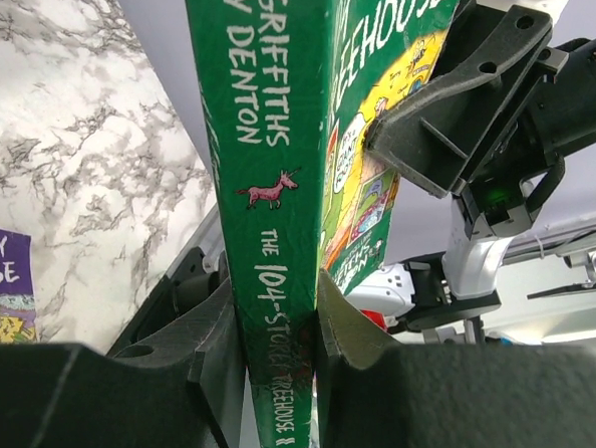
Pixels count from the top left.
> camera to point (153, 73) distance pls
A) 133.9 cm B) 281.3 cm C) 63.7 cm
C
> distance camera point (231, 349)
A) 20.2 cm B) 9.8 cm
B
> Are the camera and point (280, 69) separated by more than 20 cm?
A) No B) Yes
A
